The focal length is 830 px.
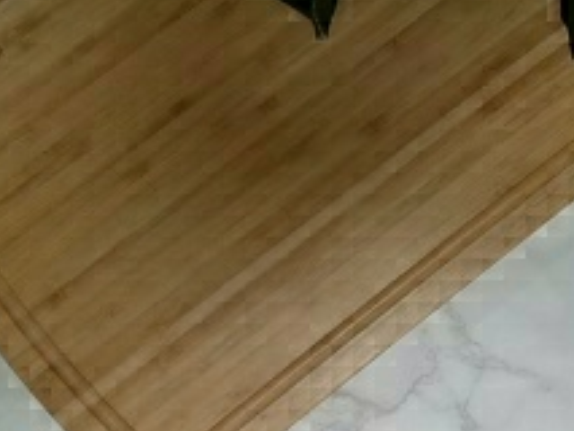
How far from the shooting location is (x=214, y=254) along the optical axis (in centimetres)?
43.8

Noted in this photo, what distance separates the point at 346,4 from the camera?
450 millimetres

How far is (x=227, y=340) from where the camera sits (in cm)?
43.2

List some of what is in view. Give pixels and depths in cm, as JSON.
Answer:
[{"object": "cutting board", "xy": [246, 222], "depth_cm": 43.9}]

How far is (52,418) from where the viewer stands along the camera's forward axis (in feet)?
1.466

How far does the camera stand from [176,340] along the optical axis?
1.421 ft

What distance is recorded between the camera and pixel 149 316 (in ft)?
1.427

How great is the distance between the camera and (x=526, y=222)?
440mm

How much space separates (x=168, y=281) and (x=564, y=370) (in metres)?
0.214

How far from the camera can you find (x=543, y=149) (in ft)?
1.447

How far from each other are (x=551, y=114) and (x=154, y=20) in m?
0.221

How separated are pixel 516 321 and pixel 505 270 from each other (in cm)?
2.8

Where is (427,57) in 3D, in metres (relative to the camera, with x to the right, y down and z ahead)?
(0.076, -0.085, 0.446)

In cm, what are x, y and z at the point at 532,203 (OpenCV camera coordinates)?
(13.0, -0.6, 44.0)

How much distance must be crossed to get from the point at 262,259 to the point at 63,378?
0.391 feet
